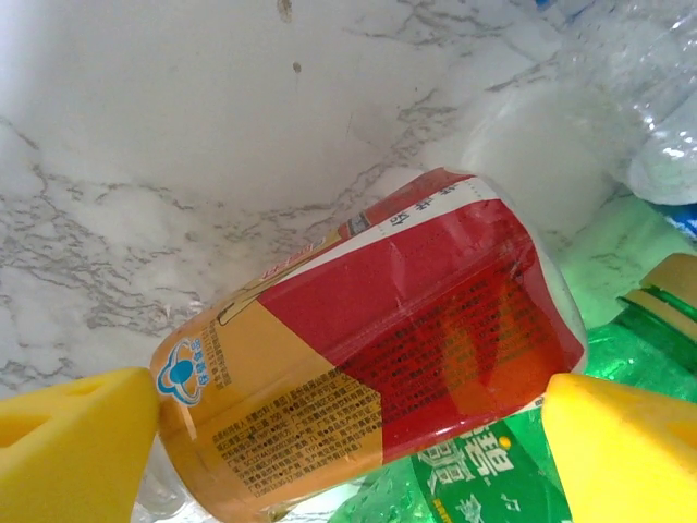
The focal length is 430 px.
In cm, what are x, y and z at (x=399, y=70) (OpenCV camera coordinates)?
(1.5, -5.5, 12.4)

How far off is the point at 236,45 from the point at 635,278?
0.15 m

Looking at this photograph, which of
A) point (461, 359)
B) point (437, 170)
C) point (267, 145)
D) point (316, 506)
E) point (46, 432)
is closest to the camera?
point (46, 432)

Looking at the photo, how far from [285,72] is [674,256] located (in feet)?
0.38

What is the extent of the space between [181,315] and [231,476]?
0.07 metres

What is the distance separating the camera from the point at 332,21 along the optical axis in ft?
0.39

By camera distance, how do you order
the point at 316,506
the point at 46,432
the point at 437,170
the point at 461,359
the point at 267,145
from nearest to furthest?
1. the point at 46,432
2. the point at 461,359
3. the point at 437,170
4. the point at 267,145
5. the point at 316,506

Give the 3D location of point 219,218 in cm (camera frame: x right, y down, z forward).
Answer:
(-4.1, -1.3, 13.5)

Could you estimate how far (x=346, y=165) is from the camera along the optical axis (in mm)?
131

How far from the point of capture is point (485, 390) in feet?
0.29

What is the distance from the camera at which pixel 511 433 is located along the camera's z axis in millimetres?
109

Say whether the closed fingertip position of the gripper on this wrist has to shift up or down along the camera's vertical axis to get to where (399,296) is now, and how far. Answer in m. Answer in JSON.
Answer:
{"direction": "up", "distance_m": 0.022}

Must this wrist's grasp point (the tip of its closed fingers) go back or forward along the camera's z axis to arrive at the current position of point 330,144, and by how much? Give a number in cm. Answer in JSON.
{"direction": "forward", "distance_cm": 3.4}

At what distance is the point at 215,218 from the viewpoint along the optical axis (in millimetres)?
135

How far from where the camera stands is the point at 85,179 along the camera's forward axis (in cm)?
13.1

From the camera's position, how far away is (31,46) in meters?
0.12

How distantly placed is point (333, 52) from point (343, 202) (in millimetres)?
43

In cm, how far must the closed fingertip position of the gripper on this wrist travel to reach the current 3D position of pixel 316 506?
10.1

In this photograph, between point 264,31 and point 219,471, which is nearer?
point 219,471

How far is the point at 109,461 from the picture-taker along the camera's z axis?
78 millimetres

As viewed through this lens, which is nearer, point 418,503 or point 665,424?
point 665,424

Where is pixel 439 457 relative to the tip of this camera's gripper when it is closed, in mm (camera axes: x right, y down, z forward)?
(25, 26, 25)

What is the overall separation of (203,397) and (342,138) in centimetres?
8.2

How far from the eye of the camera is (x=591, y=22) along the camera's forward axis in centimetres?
11.9

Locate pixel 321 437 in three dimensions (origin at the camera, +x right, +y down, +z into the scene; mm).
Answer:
(-5, 37, 89)

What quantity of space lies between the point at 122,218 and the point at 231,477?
0.288ft

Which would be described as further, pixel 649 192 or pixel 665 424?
pixel 649 192
